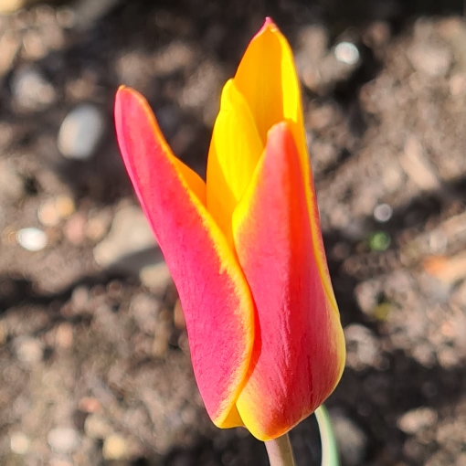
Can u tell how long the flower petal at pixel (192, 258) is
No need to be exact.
4 cm.
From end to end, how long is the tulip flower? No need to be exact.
5 cm.
